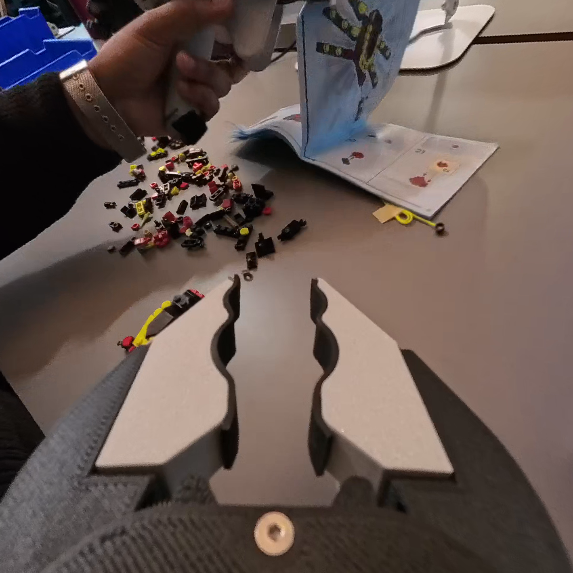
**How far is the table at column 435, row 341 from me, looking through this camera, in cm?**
Roughly 19.6 cm.

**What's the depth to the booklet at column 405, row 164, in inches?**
It's about 12.0 in away.

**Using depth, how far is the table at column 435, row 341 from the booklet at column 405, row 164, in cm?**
About 18.0 cm apart.

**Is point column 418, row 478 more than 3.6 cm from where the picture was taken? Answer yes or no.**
Yes

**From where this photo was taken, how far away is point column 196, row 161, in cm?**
Roughly 39.7 cm.

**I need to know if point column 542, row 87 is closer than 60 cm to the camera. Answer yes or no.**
Yes

